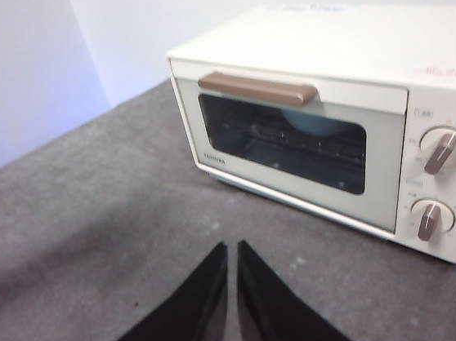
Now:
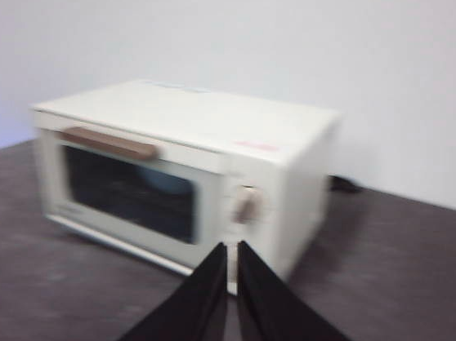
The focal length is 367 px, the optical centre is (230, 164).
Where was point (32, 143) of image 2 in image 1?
[157, 90]
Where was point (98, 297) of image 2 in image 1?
[258, 246]
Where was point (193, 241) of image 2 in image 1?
[356, 191]
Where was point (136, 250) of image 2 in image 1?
[287, 197]
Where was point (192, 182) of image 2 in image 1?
[360, 125]
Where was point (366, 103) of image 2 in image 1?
out of view
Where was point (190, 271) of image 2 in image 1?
[353, 220]
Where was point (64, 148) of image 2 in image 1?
[202, 96]
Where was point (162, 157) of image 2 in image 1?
[319, 99]
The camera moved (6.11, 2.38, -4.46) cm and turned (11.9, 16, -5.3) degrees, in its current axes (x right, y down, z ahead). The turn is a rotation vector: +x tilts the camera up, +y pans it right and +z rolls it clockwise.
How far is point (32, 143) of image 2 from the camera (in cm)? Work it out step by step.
Same point in image 1: (157, 90)
Lens distortion: small
Corrected for the turn = (157, 90) rotated by (-11.9, -16, 5.3) degrees = (48, 152)
Disparity in x = 48 − 32 = 16 px
Pixels from centre = 48 − 230 = -182 px
Depth = (focal length × move right − pixels from centre × move ahead) ÷ disparity = (367 × 6.11 − (-182) × (-4.46)) ÷ 16 = (2242.37 − 811.72) ÷ 16 = 1430.65 ÷ 16 = 89.4 cm
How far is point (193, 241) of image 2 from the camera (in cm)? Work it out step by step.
Same point in image 1: (356, 191)
Lens distortion: small
Corrected for the turn = (356, 191) rotated by (-11.9, -16, 5.3) degrees = (245, 274)
Disparity in x = 245 − 193 = 52 px
Pixels from centre = 245 − 230 = 15 px
Depth = (focal length × move right − pixels from centre × move ahead) ÷ disparity = (367 × 6.11 − 15 × (-4.46)) ÷ 52 = (2242.37 − (-66.9)) ÷ 52 = 2309.27 ÷ 52 = 44.4 cm
